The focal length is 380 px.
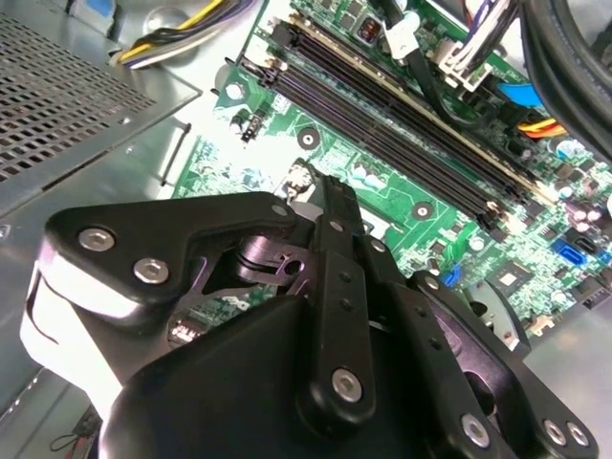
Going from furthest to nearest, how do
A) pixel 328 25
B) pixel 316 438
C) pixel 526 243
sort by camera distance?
pixel 526 243 > pixel 328 25 > pixel 316 438

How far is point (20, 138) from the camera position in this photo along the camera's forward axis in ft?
0.333

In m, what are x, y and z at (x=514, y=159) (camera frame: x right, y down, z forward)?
(0.107, -0.035, 0.191)

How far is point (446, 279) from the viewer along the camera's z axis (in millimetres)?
215

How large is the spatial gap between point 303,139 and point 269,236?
10.0 centimetres

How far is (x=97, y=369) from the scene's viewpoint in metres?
0.065

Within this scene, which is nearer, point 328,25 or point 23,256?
point 23,256

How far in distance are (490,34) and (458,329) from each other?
100mm

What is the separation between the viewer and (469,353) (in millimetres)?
105

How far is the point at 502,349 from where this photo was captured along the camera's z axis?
104mm

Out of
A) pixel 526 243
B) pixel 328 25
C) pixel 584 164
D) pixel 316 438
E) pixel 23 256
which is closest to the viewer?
pixel 316 438

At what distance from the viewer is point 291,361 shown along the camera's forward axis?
7.3 centimetres

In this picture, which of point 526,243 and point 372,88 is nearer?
point 372,88

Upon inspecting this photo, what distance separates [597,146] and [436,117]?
0.184 feet

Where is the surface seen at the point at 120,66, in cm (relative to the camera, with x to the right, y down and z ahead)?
(-8.4, -7.3, 17.0)

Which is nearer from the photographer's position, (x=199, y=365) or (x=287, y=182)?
(x=199, y=365)

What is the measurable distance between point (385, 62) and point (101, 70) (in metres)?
0.124

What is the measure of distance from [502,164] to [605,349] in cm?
16.7

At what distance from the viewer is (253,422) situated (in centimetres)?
5.8

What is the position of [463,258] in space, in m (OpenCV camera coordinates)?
(0.094, 0.019, 0.224)

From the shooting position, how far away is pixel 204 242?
3.57 inches

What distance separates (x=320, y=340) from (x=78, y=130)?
10.1cm

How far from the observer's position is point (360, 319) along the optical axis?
0.082 meters
